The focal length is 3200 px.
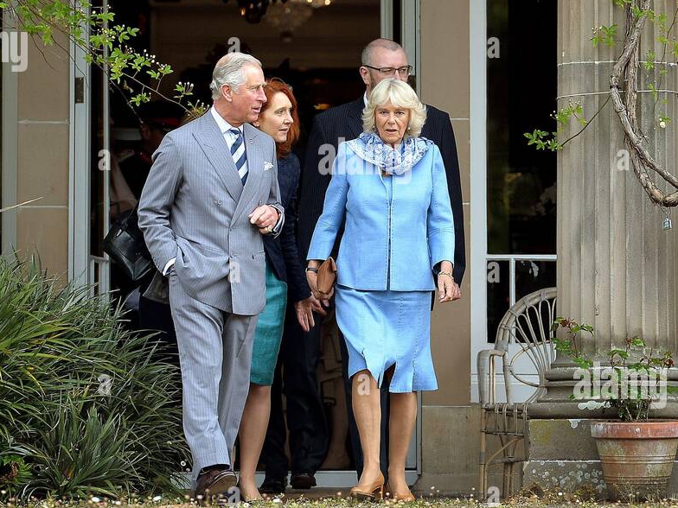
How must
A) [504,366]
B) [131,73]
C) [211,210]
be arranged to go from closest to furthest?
[211,210] → [504,366] → [131,73]

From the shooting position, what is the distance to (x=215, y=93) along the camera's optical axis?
14.3 metres

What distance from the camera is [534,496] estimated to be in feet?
48.4

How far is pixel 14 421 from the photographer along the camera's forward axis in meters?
13.5

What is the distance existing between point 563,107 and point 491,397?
2.40 meters

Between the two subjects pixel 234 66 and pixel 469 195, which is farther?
pixel 469 195

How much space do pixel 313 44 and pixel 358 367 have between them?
49.9ft

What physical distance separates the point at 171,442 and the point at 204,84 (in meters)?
11.3

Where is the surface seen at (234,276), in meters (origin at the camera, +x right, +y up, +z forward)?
(-0.45, -0.10, 13.93)

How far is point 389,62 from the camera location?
1538 cm

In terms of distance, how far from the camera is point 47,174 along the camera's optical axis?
18962 mm

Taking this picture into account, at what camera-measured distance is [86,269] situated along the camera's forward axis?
1878cm

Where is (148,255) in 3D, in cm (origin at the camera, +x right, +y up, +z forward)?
(-92, -1, 1553)

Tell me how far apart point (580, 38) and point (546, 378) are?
1.69 m

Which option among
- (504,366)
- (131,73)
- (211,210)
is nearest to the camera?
(211,210)

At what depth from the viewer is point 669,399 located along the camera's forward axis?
1540 centimetres

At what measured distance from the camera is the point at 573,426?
15.2m

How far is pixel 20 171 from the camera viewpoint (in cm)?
1899

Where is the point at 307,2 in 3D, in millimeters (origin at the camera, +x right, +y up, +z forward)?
(-266, 2125, 26987)

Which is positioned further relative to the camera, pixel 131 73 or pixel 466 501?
pixel 131 73

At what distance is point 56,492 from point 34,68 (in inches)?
231

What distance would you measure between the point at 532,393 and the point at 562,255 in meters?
2.82

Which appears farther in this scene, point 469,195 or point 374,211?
point 469,195
